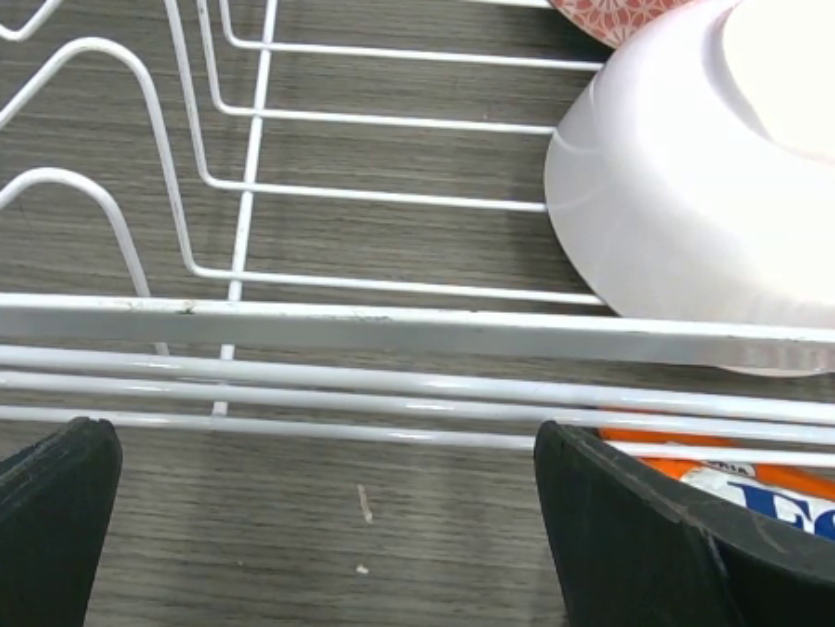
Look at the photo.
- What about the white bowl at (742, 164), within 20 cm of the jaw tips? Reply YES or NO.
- YES.
